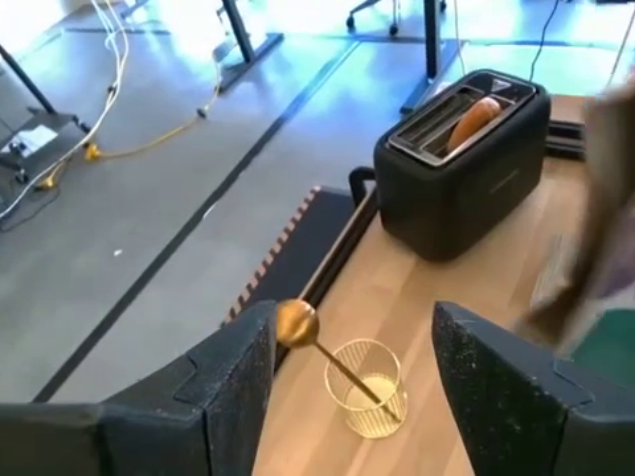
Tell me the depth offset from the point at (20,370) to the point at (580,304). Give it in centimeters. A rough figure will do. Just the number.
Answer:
-153
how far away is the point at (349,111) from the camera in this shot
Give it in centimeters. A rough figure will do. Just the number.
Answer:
253
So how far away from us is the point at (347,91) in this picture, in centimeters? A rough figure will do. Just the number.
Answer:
267
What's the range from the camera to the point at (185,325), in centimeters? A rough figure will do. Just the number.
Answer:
177
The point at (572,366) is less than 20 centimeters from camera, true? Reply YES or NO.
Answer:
YES
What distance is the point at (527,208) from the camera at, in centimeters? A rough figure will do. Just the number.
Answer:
68
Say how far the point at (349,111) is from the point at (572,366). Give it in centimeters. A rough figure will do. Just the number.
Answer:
258
